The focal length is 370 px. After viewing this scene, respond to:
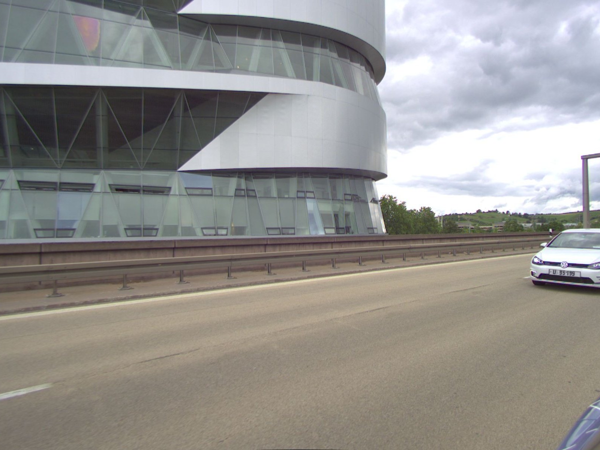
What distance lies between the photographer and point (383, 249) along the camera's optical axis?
13.7 m

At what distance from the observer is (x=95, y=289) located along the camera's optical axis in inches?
322

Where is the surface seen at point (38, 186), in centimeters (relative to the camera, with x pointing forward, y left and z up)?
(3438, 2404, 342)

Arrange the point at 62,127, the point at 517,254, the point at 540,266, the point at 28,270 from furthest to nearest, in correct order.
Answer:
the point at 62,127, the point at 517,254, the point at 540,266, the point at 28,270

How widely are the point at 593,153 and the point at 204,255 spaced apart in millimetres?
36718

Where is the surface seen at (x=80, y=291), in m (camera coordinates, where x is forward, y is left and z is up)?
(8.03, 4.70, -1.36)

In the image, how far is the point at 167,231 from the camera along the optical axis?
31524 mm

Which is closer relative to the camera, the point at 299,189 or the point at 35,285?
the point at 35,285

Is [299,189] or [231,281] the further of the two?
[299,189]

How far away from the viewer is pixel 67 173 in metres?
29.9

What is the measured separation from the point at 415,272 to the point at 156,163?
90.5 ft

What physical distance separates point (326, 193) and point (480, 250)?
2042 centimetres

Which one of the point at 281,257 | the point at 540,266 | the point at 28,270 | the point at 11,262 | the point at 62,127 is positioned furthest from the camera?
the point at 62,127

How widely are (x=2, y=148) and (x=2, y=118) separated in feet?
7.05

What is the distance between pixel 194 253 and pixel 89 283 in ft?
8.74

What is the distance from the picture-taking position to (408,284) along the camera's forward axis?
368 inches

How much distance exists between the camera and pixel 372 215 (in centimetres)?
4314

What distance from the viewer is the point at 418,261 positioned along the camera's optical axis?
14239 millimetres

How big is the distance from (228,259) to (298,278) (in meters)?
2.01

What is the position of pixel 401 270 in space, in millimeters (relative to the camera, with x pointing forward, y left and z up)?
(12038, -3289, -1420)

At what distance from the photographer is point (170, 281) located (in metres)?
9.20

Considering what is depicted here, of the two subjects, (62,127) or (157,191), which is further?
(157,191)

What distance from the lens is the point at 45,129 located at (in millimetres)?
28384
